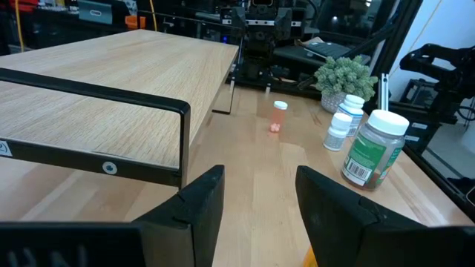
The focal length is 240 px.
To switch this shot from landscape to portrait, suppose you rotate it a quarter turn to the left, counterclockwise. Would the small orange bottle at (280,106) then sit above or below the white cap at (387,122)? below
Turning the picture a quarter turn counterclockwise, is the small orange bottle at (280,106) then below or above the white cap at (387,122)? below
